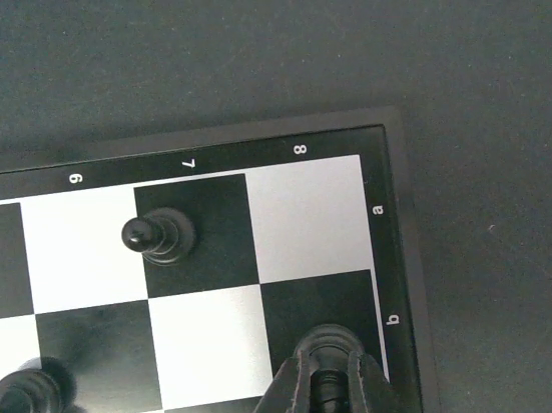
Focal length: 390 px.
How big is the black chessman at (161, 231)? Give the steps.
True size ≈ 1.6 cm
Opposite edges: (144, 258), (176, 210)
Apparent size = √((176 - 144)² + (258 - 210)²) = 58 px
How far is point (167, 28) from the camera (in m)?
0.126
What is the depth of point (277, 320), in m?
0.111
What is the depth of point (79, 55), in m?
0.124
